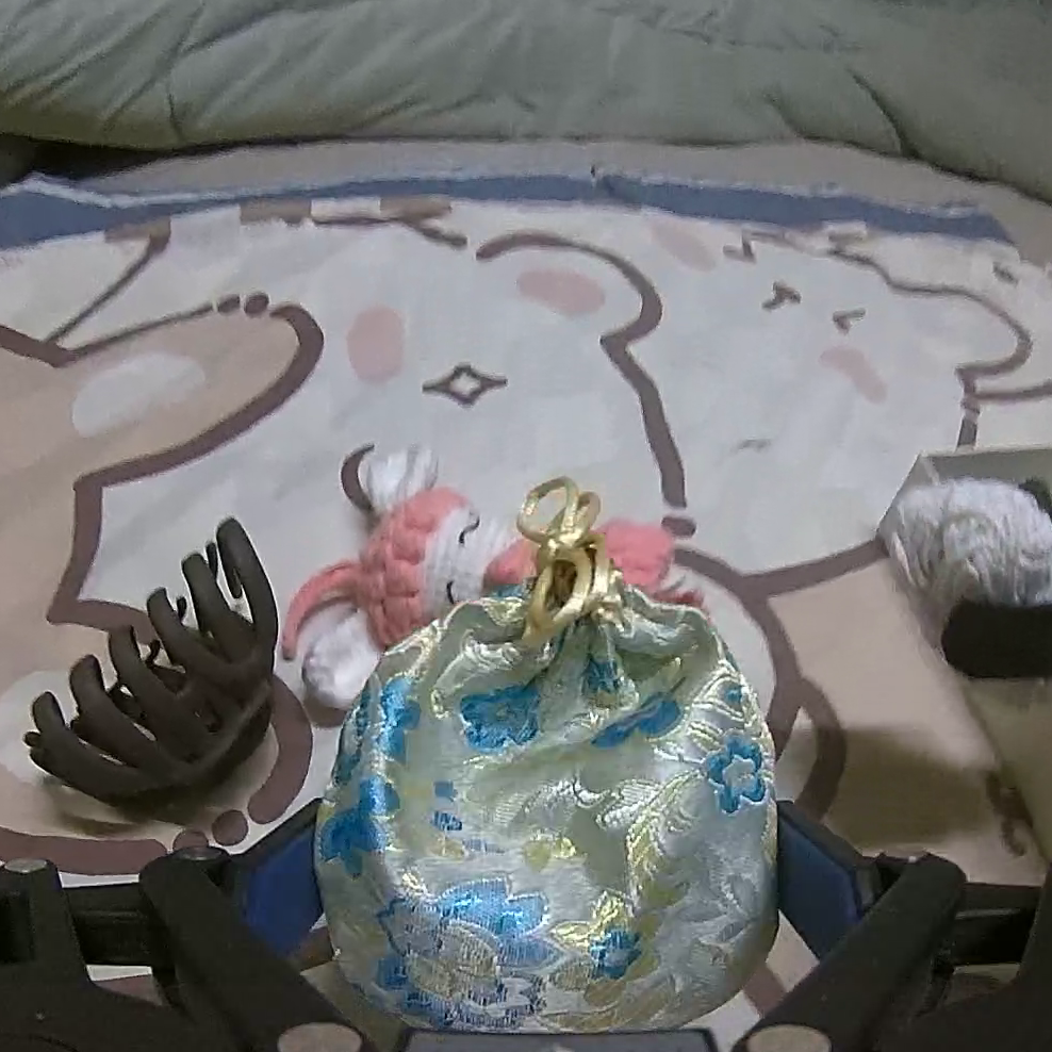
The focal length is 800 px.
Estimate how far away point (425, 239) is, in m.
0.392
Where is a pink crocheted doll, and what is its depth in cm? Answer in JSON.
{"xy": [417, 576], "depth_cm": 23.9}
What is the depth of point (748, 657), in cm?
28.9
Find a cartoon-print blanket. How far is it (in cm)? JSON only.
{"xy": [22, 446], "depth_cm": 29.0}
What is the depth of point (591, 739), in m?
0.130
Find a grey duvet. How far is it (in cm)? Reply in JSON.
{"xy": [448, 11], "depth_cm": 48.6}
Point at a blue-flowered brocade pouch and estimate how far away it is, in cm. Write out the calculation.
Position in the image: (544, 809)
Edge pixels: (340, 757), (773, 757)
Apparent span = 773 − 340 = 433 px
Physical span ≈ 7.3 cm
Depth = focal length × physical span ÷ apparent span = 800 × 7.3 ÷ 433 = 13.5 cm
